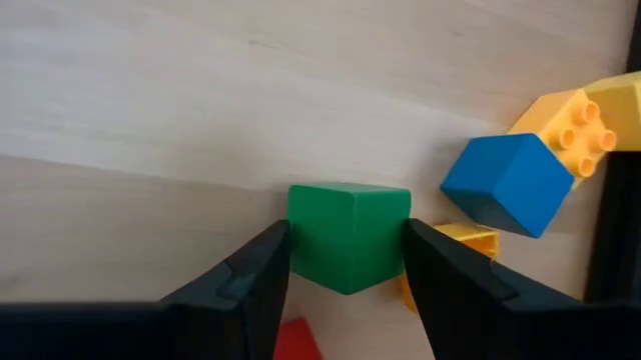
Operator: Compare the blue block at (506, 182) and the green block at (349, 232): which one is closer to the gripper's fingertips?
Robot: green block
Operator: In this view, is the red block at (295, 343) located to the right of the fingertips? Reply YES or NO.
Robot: NO.
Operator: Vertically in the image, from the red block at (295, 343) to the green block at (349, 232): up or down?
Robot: up
